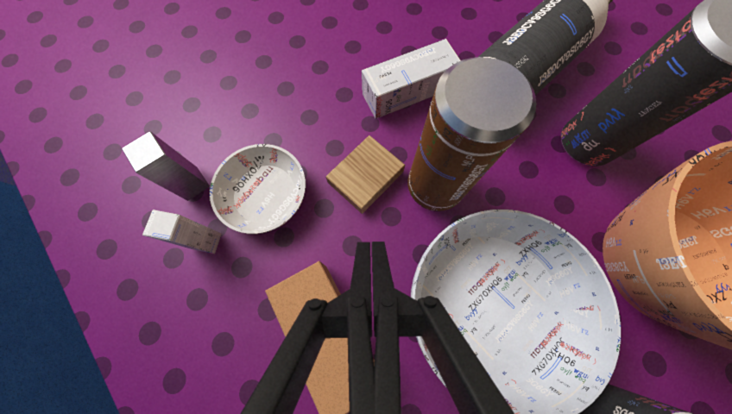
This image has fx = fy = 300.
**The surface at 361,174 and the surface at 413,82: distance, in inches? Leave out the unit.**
4

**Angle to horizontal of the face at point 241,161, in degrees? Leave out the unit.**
58

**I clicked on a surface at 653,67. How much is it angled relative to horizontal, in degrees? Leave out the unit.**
90

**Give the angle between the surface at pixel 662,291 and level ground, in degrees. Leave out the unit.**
78

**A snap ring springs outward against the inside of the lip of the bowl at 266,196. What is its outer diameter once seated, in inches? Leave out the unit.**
3

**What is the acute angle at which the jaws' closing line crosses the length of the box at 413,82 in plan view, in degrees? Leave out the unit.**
23

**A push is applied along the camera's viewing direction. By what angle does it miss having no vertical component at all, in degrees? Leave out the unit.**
73

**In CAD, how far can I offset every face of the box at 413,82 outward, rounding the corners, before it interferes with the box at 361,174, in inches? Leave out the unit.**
1

